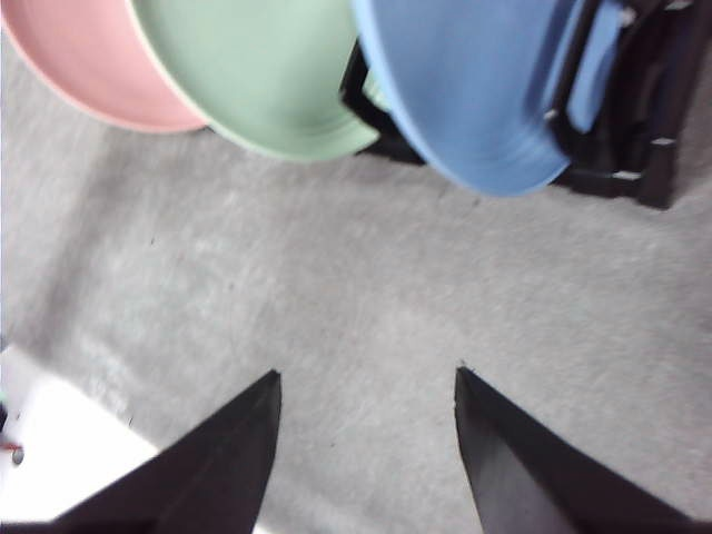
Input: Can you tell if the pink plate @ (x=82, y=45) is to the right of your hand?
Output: nope
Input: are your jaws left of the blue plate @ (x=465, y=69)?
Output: yep
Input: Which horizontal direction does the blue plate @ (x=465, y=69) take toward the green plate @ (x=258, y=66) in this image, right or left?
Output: left
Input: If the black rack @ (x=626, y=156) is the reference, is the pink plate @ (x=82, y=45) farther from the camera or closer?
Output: farther
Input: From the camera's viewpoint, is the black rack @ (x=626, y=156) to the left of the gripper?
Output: nope
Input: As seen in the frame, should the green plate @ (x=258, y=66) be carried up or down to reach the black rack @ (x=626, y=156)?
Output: down
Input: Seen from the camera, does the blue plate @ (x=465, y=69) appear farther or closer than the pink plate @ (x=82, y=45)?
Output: closer
